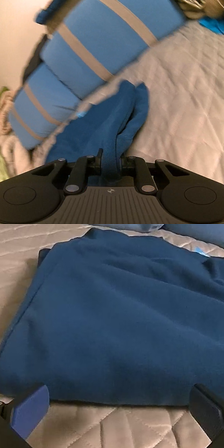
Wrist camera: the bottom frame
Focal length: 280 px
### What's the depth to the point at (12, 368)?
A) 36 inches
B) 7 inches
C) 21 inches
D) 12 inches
B)

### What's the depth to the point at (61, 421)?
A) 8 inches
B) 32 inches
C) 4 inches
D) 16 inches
A)

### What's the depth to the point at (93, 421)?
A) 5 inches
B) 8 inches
B)

